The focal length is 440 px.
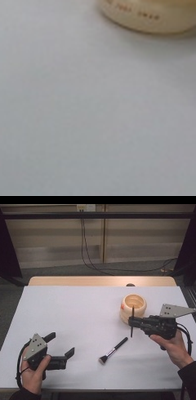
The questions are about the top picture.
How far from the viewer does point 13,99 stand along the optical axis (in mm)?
279

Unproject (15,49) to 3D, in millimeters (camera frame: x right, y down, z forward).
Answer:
(-64, -37, 331)

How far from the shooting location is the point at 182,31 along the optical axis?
1.254ft

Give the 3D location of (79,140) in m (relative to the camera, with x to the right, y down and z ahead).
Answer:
(-0.011, 0.025, 0.257)

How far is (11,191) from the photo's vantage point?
219 mm

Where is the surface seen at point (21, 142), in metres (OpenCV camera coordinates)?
(-0.044, 0.025, 0.249)

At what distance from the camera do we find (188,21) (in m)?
0.377

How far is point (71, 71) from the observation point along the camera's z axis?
31.7 centimetres

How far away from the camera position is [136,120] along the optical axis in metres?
0.280

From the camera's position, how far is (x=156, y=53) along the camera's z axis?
0.354m

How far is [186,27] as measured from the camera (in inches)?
14.90

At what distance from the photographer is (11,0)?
403mm
